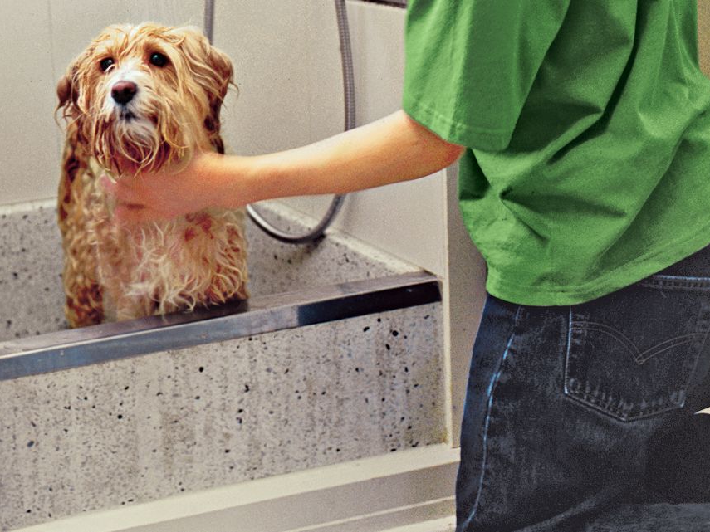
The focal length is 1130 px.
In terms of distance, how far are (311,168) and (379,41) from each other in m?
0.60

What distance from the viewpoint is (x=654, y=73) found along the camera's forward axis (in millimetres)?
1104

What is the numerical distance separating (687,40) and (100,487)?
95 cm

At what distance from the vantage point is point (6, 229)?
1926 millimetres

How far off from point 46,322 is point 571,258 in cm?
109

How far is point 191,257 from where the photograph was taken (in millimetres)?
1568

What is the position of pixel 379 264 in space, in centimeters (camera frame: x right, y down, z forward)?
(4, 0, 183)

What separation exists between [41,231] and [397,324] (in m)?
0.67

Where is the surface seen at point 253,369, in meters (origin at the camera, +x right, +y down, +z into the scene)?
(-0.14, 0.15, 1.60)

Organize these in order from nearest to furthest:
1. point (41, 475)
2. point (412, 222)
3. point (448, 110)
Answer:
point (448, 110) < point (41, 475) < point (412, 222)

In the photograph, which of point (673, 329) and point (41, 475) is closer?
point (673, 329)

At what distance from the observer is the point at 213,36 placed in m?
1.61

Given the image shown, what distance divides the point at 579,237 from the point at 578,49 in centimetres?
18

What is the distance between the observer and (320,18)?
1.81 m

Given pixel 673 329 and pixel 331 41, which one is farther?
pixel 331 41

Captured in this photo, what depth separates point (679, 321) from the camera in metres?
1.19

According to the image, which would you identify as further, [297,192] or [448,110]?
[297,192]

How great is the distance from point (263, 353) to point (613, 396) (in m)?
0.58

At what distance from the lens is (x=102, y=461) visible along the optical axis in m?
1.53

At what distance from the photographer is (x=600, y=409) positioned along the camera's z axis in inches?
46.6

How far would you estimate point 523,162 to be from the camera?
1.10m

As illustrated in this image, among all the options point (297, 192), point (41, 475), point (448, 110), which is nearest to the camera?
point (448, 110)

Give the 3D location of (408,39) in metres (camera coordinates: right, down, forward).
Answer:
(0.05, -0.22, 1.09)
